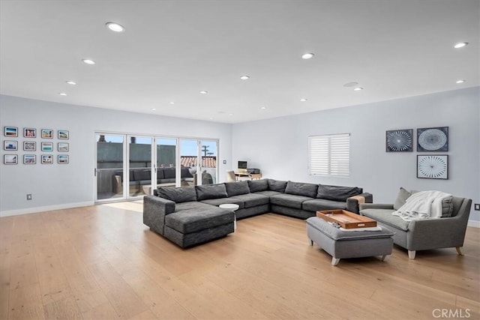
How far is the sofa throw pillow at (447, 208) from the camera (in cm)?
315.0
